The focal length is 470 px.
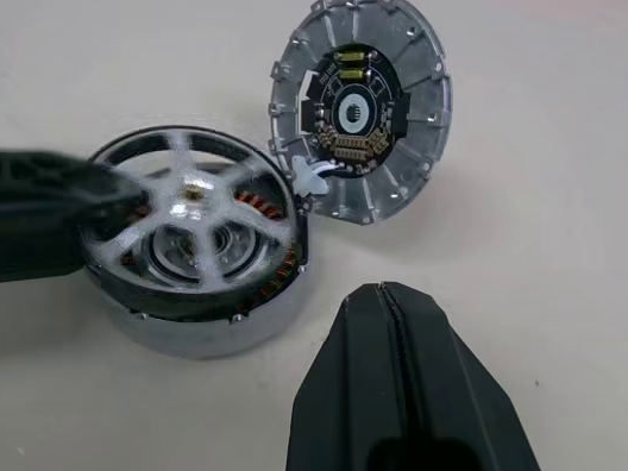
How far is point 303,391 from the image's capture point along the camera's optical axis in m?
0.069

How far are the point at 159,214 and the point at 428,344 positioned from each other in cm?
13.8

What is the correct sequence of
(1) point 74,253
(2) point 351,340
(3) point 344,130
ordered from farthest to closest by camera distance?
(3) point 344,130, (1) point 74,253, (2) point 351,340

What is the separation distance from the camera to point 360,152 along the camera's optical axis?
194 millimetres

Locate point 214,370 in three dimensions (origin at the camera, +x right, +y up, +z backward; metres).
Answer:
(-0.040, -0.054, -0.186)

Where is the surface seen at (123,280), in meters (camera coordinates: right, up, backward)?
(-0.066, -0.016, -0.163)

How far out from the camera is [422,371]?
6.5 centimetres

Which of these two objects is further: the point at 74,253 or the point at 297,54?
the point at 297,54

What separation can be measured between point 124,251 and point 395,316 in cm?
12.4

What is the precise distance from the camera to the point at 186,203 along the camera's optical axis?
0.617ft

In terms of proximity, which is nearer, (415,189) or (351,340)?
(351,340)

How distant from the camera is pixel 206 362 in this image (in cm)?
18.8

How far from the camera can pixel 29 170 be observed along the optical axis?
0.153m

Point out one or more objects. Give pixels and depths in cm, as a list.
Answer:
- spoked rotor (194, 215): 18.7 cm
- motor housing (206, 318): 16.8 cm
- lid (360, 121): 19.3 cm

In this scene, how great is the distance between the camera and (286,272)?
7.29 inches

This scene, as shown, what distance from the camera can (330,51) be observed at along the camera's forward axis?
19.6cm

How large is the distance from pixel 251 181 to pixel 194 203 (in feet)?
0.117
